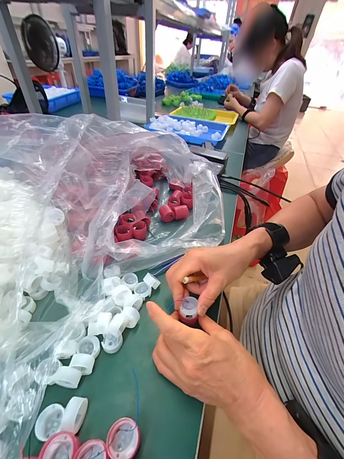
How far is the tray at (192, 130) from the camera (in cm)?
93.1
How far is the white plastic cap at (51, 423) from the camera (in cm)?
21.1
